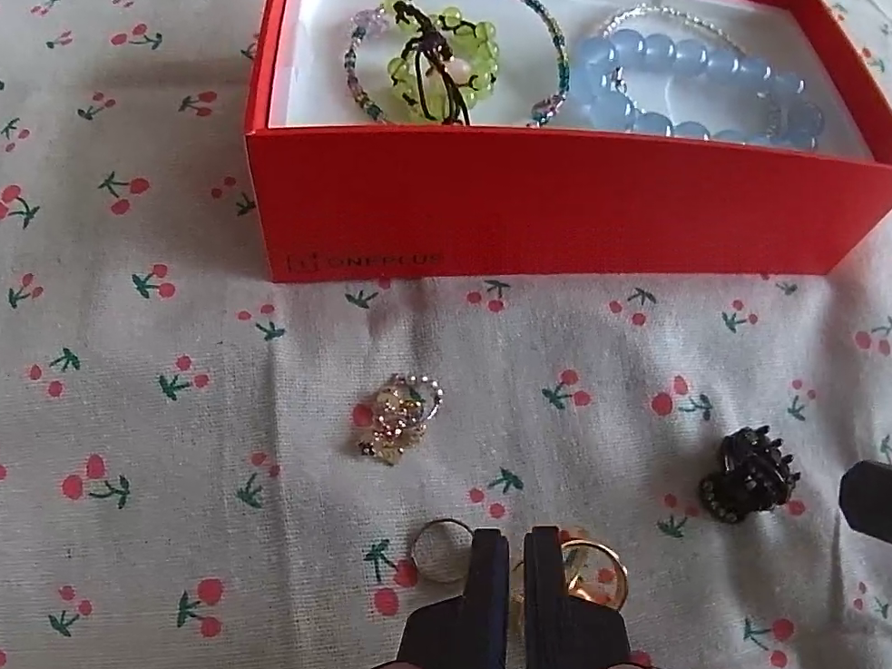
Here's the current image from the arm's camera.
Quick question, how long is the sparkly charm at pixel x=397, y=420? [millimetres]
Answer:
24 millimetres
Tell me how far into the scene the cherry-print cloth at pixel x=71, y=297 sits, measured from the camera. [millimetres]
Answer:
145 millimetres
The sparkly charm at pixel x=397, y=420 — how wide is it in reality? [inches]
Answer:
0.6 inches
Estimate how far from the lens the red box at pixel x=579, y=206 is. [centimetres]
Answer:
15.8 centimetres
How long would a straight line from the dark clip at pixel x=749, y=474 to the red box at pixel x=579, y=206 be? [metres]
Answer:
0.080 metres
